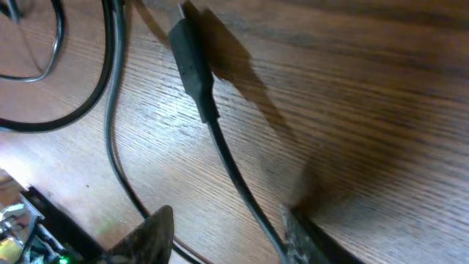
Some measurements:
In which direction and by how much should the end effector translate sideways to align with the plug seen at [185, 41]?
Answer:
Left by 0.016 metres.
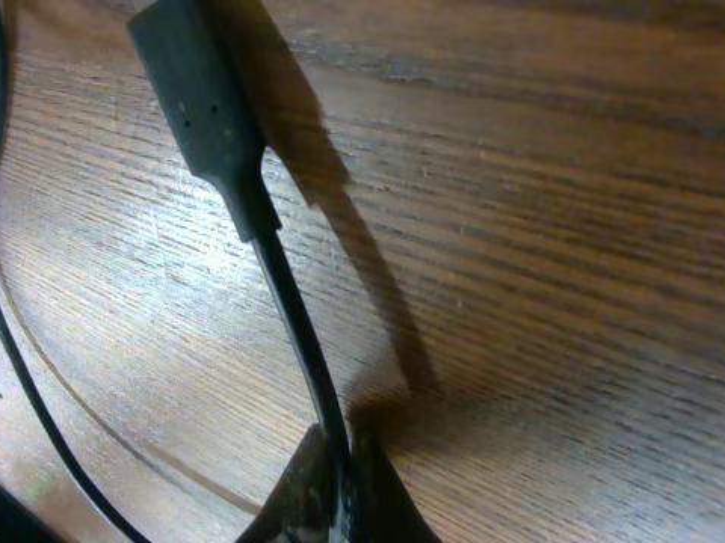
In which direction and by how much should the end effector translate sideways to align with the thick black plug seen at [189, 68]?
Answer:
Left by 0.021 metres.
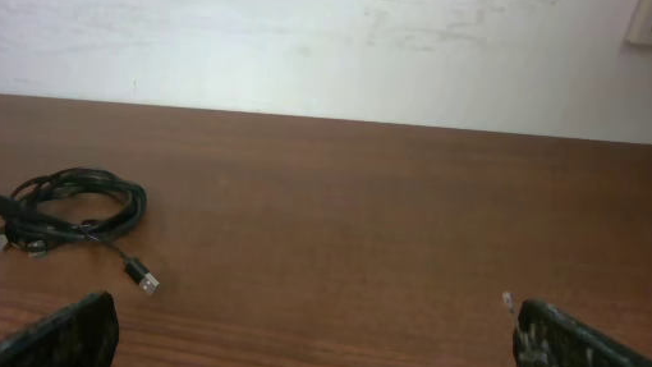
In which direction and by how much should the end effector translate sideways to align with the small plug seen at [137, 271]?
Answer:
Left by 0.146 metres.
